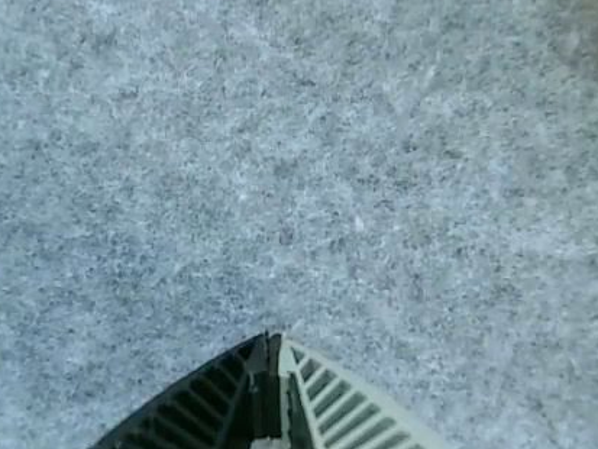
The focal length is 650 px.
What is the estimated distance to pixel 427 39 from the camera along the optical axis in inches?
5.05

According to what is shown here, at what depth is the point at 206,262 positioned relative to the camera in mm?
130

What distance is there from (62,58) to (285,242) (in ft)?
0.188

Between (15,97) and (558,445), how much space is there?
0.127 metres

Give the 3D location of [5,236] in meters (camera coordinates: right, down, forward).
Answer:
(-0.059, 0.003, 0.132)

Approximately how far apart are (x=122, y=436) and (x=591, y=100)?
4.08 inches

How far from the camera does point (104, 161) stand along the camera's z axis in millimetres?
131

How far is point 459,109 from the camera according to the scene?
12.8cm

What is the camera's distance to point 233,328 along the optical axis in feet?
0.425

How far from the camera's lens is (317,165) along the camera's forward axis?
0.423 feet

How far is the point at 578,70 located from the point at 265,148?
62 mm

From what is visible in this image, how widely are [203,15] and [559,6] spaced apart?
0.226 feet

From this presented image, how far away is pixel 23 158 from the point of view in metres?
0.132

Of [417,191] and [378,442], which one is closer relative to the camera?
[378,442]

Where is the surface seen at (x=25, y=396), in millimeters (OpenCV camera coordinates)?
(-55, 35, 131)

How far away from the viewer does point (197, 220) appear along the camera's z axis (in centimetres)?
13.0

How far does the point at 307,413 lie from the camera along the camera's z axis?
102 mm

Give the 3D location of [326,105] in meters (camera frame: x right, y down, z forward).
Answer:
(0.005, -0.023, 0.129)

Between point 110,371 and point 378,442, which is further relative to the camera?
point 110,371

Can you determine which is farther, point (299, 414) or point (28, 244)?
point (28, 244)

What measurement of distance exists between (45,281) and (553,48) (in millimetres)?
110
